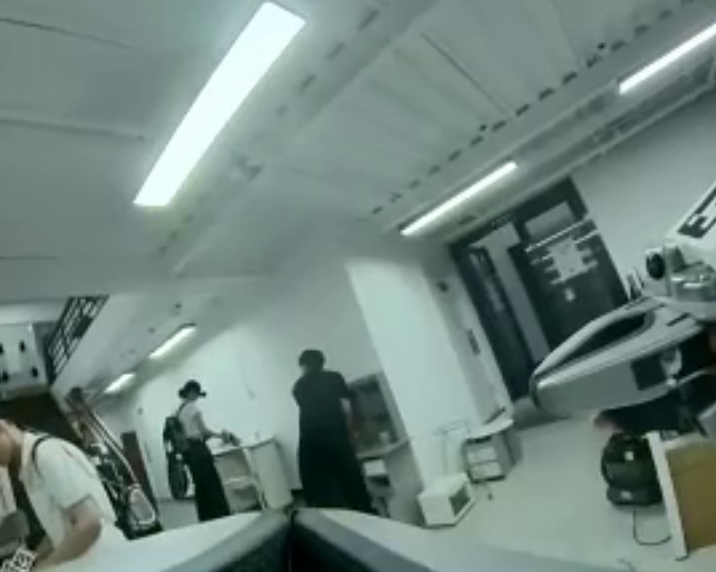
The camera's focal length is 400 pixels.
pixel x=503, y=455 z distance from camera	362 cm
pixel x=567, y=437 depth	394 cm
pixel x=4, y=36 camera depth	104 cm
